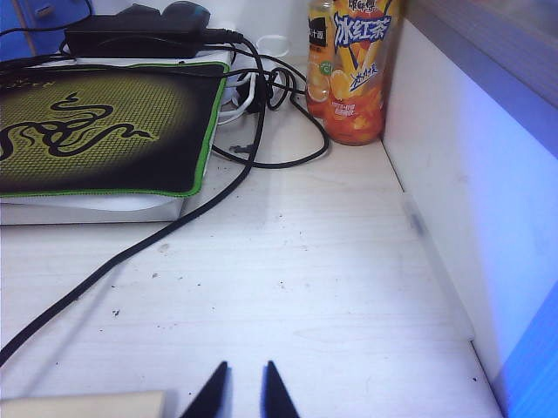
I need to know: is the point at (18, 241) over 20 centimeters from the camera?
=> Yes
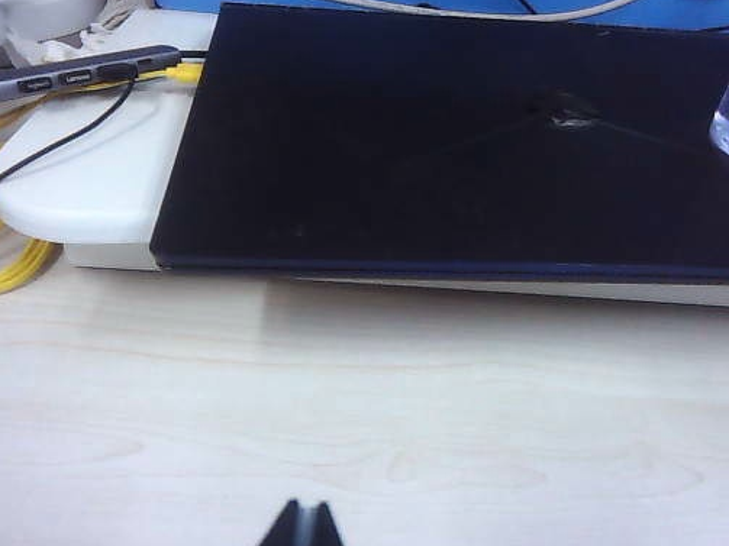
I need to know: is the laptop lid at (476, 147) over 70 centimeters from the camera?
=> No
